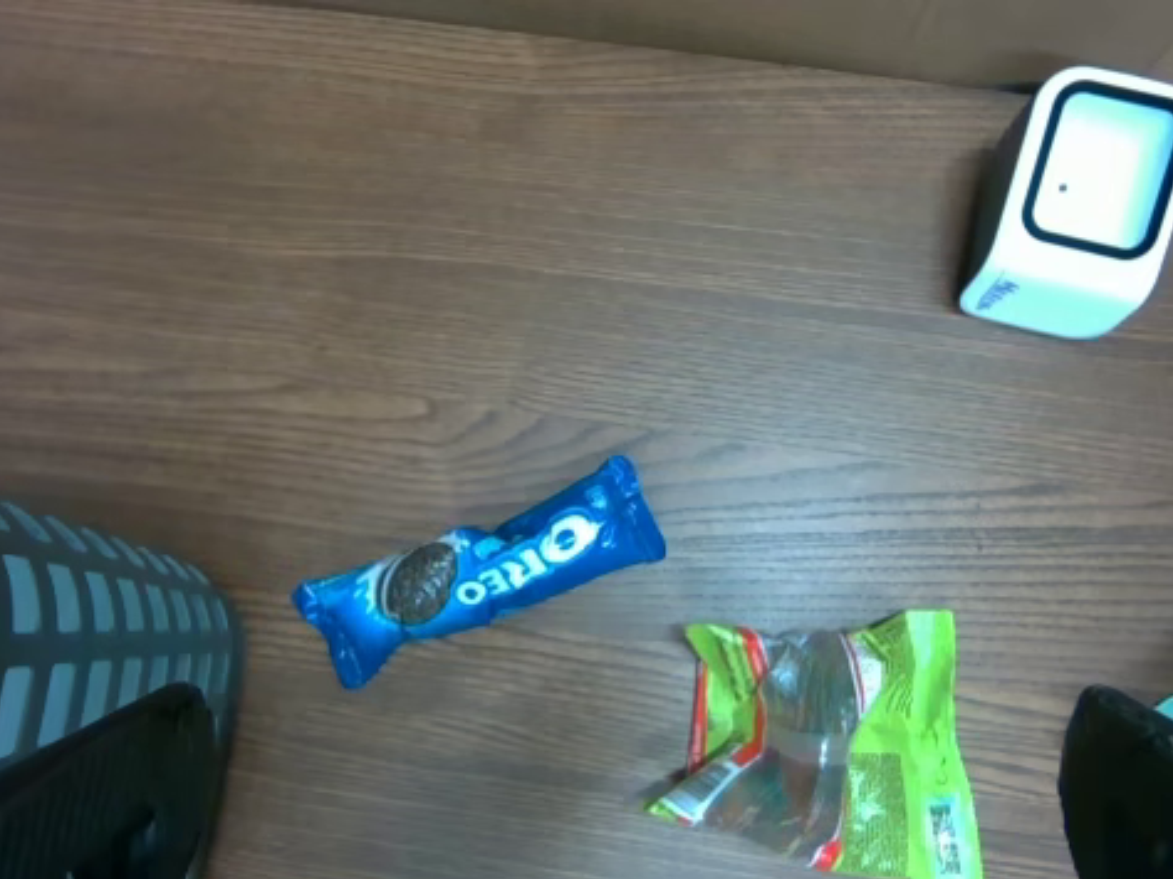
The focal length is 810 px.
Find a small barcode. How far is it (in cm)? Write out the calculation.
Location: (691, 796)
Edge pixels: (677, 813), (732, 759)
Span in pixels = sqrt((732 - 677)^2 + (813 - 759)^2) = 77 px
Physical span: about 3.8 cm
Depth = focal length * physical span / span in pixels = 810 * 3.8 / 77 = 40.0 cm
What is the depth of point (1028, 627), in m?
0.451
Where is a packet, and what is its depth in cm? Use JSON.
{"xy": [825, 746], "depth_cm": 38.8}
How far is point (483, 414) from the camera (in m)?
0.472
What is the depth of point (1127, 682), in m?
0.445
